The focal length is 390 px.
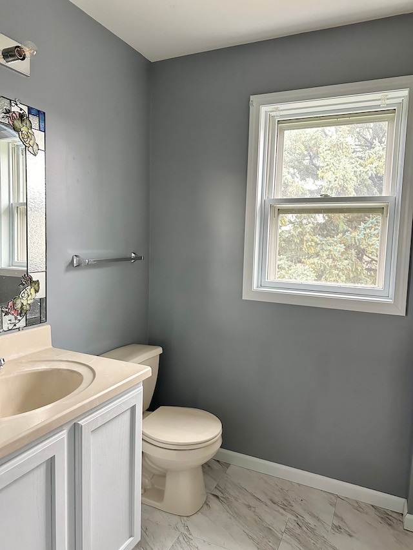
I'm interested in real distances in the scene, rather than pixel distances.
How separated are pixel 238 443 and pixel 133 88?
2.22 meters

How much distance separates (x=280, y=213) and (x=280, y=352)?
0.81 metres

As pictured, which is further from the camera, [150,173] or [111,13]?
[150,173]

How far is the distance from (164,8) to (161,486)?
2.42m

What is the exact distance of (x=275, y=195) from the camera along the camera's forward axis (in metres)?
2.32

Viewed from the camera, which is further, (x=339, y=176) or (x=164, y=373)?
(x=164, y=373)

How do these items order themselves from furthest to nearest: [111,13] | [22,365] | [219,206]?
[219,206] > [111,13] > [22,365]

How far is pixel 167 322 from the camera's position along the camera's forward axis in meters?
2.56

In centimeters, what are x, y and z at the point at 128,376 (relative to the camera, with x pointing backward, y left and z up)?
(-147, 29, -38)

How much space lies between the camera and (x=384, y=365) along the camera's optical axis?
2.03m

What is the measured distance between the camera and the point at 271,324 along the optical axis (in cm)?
227

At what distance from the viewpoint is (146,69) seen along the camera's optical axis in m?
2.42

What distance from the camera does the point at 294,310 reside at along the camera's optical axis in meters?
2.21

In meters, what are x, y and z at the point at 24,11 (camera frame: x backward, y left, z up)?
(-1.61, 0.75, 1.08)

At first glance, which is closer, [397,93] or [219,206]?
[397,93]

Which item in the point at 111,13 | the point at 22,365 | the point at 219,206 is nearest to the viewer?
the point at 22,365

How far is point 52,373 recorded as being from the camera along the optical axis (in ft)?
5.11

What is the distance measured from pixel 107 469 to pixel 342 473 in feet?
4.55

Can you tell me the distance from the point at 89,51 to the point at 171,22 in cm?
44

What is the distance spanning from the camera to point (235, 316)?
2.35m

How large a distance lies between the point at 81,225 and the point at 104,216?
0.19 m

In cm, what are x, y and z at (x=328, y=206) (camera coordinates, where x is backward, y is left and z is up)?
(-219, -68, 38)

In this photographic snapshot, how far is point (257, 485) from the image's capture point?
7.25 ft
